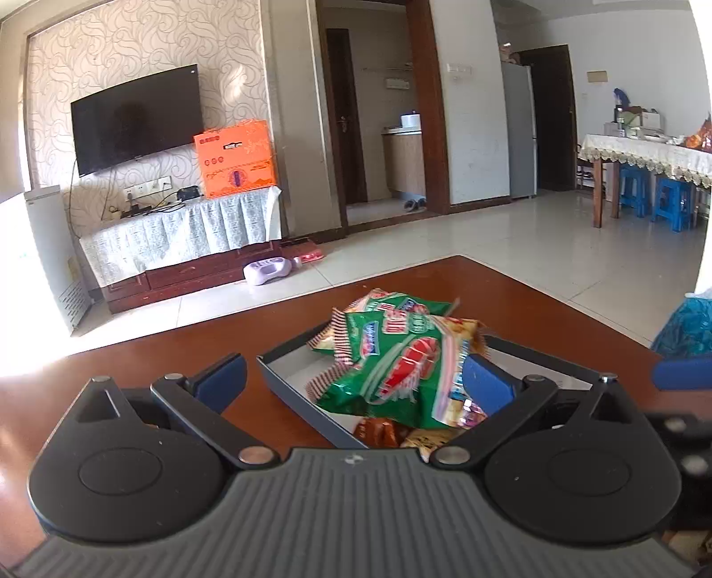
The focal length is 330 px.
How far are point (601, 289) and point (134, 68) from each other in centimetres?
303.9

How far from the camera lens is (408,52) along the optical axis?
131.53 inches

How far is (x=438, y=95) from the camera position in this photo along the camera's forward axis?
7.947 ft

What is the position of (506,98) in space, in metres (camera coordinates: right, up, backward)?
(1.519, 1.798, -2.734)

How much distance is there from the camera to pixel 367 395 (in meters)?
0.217

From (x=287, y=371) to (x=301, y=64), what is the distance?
2.251 m

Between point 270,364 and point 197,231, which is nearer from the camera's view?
point 270,364

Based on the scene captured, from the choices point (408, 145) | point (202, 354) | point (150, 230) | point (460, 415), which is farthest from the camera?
point (408, 145)

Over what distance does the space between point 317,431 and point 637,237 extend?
277.6cm

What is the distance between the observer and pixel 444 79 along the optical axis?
7.887 feet

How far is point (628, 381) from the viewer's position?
0.254 metres

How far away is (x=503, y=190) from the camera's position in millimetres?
3042

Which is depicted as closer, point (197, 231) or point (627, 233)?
point (197, 231)

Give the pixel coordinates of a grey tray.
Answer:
[289,387]

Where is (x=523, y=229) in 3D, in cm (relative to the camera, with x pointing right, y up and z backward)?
(125.6, 36.1, -223.3)

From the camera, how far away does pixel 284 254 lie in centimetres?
202.3

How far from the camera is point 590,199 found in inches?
121.98

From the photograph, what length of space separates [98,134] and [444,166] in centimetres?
268.1
